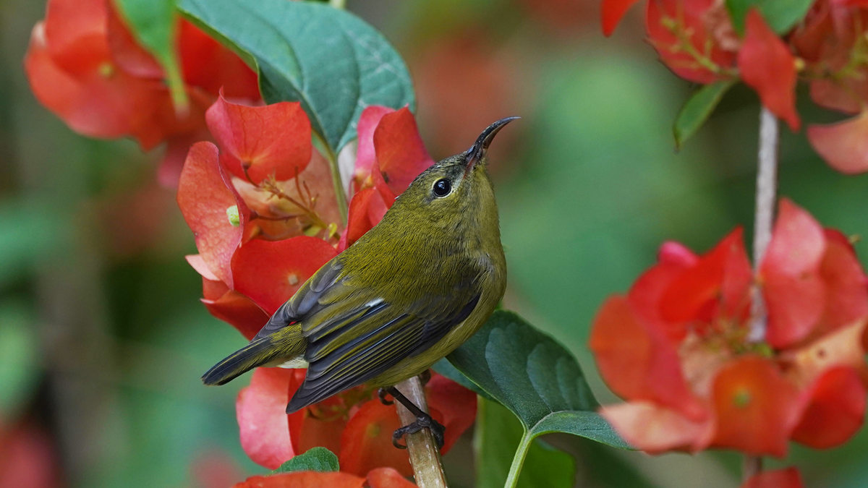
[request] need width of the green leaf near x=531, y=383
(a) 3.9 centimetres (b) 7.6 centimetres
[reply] (a) 3.9 centimetres
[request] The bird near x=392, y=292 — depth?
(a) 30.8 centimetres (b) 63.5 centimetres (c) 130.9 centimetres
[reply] (a) 30.8 centimetres
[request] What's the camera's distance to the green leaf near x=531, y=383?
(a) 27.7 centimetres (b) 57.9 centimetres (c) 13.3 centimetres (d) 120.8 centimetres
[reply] (a) 27.7 centimetres
